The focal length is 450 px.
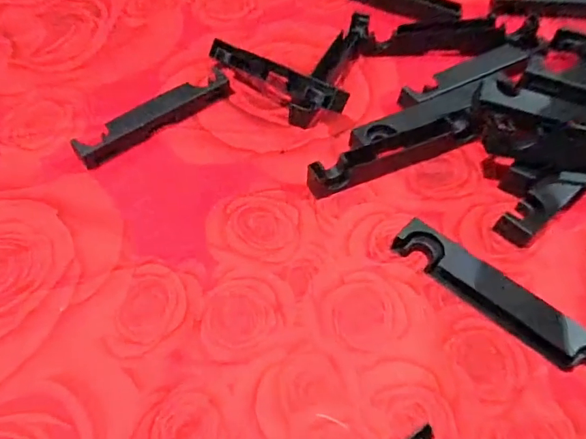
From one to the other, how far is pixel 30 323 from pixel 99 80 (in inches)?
12.98

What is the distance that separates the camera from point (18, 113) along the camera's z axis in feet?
1.665

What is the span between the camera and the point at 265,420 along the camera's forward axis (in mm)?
319

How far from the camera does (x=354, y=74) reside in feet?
1.897

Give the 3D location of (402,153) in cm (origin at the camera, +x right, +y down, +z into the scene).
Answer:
(11.3, -6.8, 49.3)

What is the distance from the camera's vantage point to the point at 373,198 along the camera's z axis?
0.466 meters

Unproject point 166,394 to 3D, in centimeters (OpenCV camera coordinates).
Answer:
(-9.8, 13.5, 32.9)

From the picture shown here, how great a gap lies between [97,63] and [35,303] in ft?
1.148

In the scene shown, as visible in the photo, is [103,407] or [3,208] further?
[3,208]

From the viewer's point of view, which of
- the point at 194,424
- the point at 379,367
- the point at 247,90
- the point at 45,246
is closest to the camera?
the point at 194,424

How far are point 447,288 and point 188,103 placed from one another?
0.348 metres

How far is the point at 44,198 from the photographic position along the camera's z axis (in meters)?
0.437

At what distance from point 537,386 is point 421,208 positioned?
0.581 ft

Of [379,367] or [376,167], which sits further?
[376,167]

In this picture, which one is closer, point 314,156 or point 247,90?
point 314,156

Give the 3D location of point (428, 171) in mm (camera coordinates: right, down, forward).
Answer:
(138, -49, 491)

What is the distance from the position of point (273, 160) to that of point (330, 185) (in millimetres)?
71

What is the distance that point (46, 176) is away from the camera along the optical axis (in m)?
0.457

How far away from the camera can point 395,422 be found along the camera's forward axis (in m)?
0.340

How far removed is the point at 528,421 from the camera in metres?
0.354

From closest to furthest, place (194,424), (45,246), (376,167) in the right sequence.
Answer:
(194,424), (45,246), (376,167)

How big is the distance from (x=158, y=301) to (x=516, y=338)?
0.298m

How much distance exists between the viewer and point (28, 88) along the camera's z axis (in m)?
0.535
